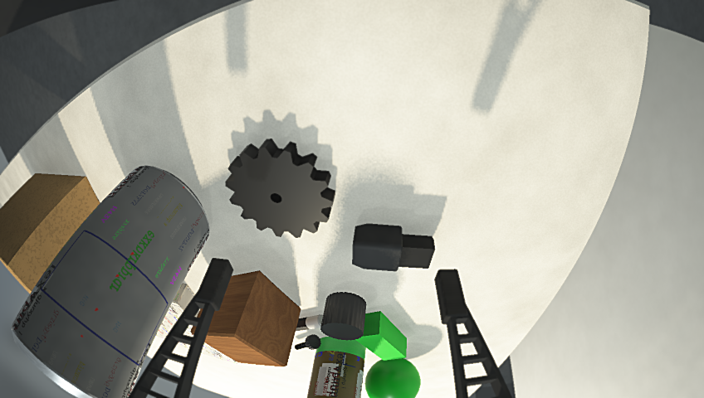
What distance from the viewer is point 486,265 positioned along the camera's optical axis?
0.15m

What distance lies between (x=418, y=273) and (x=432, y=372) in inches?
8.78

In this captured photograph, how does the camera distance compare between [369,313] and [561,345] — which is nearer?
[369,313]

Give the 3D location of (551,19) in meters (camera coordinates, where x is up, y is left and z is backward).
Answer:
(0.065, -0.072, -0.067)

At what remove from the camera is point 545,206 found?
118 millimetres

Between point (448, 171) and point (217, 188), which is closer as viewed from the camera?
point (448, 171)

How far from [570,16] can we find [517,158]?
66 millimetres

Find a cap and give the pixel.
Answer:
(344, 316)

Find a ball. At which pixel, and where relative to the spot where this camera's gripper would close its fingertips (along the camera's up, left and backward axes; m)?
(393, 379), offset (-0.137, -0.046, -0.112)

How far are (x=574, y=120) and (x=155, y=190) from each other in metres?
0.20

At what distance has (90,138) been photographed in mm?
122

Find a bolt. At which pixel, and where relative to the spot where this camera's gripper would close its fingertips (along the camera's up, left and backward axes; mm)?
[310,342], offset (-102, 30, -122)

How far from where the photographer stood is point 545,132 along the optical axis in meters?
0.10

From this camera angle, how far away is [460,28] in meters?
0.08

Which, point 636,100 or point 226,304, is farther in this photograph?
point 226,304

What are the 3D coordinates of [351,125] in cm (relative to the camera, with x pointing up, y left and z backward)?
(2.9, 0.0, -10.6)

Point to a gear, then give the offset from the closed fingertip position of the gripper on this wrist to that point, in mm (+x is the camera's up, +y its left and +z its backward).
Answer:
(283, 181), offset (36, 21, -13)

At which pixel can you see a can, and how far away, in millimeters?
(113, 285), 79 millimeters

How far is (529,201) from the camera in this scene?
4.64 inches

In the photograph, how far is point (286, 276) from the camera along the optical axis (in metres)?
0.18

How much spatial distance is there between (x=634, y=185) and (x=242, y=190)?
20.96 inches

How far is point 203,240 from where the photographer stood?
5.72 inches

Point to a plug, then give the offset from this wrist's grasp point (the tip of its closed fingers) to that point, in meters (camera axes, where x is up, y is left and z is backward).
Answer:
(390, 248), offset (0.006, -0.026, -0.020)
